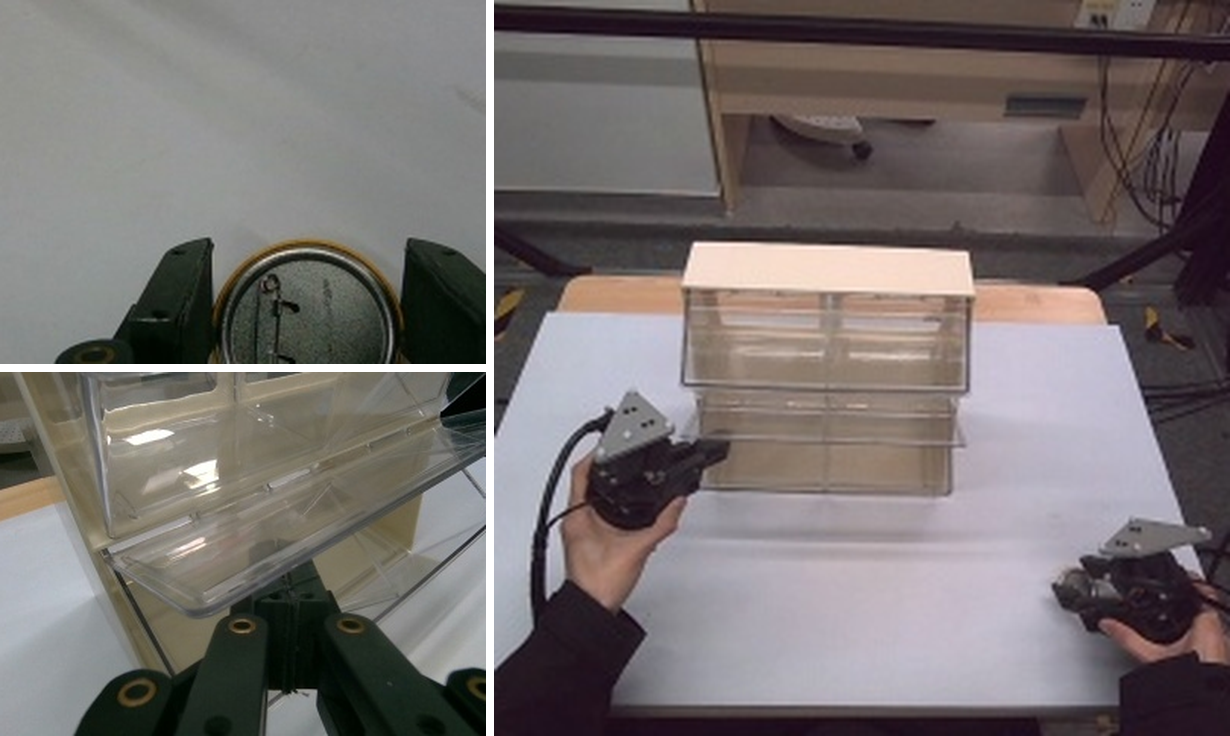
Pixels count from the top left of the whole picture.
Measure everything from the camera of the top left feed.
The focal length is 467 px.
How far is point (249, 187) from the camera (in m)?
0.127
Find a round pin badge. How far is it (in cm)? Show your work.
Position in the image: (328, 351)
Edge pixels: (217, 338), (399, 338)
Size in pixels = 399 − 217 = 182 px
True size ≈ 3.5 cm
Depth = focal length × true size ÷ size in pixels = 467 × 3.5 ÷ 182 = 9.0 cm
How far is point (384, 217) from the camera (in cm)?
12.3
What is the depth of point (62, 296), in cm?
11.6
